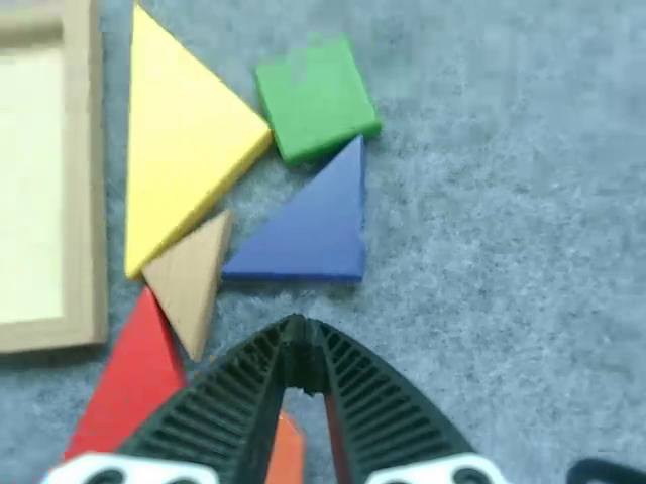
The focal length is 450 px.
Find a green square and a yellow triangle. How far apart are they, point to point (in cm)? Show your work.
Green square: at (317, 103), depth ~ 15.3 cm
Yellow triangle: at (196, 136), depth ~ 15.3 cm
Difference across the image ~ 4.2 cm
Depth difference = 15.3 - 15.3 = 0.0 cm
Distance = sqrt(difference across the image**2 + depth difference**2) = sqrt(4.2**2 + 0.0**2) = 4.2 cm
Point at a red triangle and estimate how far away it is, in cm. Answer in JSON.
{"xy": [142, 375], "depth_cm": 14.1}
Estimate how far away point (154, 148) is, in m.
0.153
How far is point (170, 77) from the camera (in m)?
0.158
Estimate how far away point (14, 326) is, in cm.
14.5
